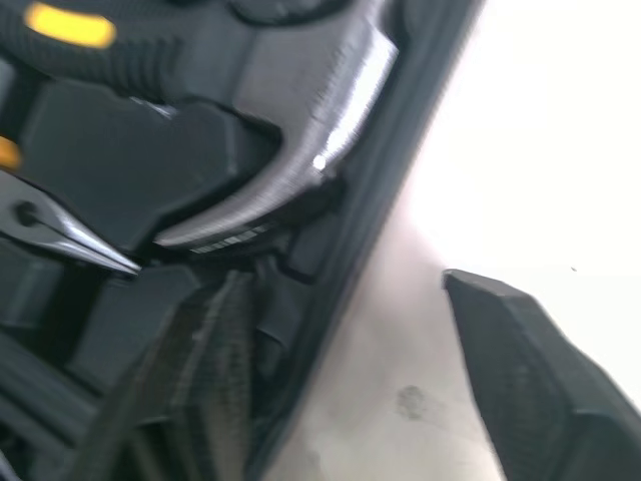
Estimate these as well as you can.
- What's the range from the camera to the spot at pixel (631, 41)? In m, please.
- ~0.106 meters
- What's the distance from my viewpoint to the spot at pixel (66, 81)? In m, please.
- ~0.126 meters
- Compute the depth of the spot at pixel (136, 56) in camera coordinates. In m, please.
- ~0.121 meters
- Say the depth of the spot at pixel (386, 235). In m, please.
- ~0.113 meters
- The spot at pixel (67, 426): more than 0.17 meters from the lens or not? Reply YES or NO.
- NO
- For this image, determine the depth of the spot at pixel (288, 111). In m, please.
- ~0.103 meters
